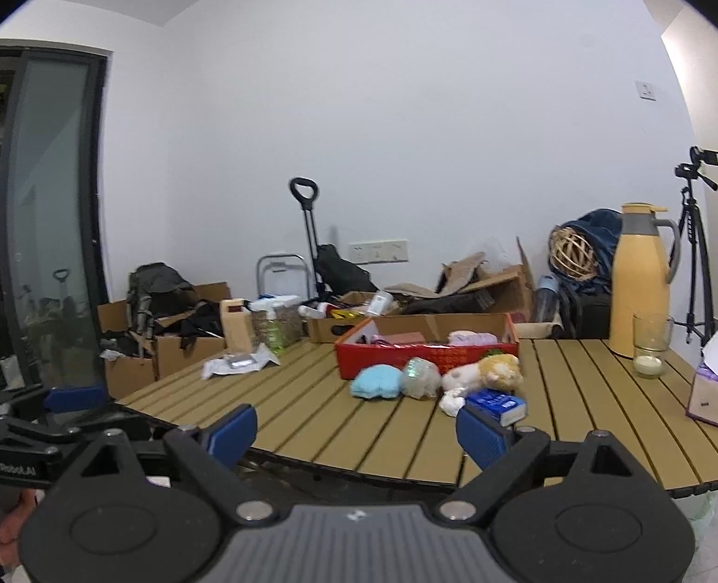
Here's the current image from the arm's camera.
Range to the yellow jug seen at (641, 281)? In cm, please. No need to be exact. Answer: Around 50 cm.
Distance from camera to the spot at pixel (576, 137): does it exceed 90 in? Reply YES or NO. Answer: NO.
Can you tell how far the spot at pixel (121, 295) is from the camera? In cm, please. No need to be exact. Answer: Around 168 cm.
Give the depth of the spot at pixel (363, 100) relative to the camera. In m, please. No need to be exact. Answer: Around 1.35 m.
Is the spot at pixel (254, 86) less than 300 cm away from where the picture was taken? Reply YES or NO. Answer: YES.
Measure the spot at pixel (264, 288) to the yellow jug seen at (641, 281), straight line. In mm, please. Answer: Around 1557 mm.
